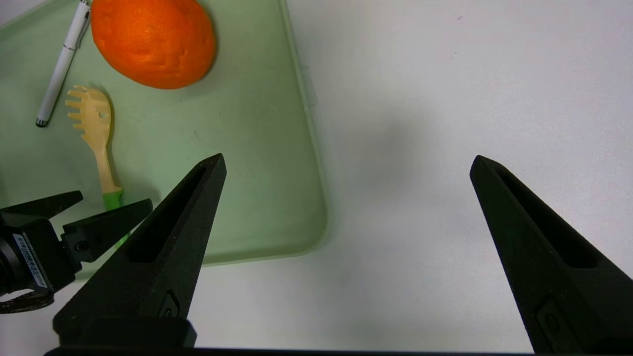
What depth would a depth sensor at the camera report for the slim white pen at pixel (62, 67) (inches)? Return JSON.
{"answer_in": 12.0}
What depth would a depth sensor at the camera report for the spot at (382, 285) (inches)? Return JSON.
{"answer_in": 9.8}
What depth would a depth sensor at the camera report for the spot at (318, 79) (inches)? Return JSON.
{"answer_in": 9.6}
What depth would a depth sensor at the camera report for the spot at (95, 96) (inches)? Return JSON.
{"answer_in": 11.5}
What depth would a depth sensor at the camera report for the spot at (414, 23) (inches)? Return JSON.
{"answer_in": 8.6}
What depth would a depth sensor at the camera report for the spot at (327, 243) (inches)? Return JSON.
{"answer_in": 10.1}
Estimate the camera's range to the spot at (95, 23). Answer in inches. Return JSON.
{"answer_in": 8.1}
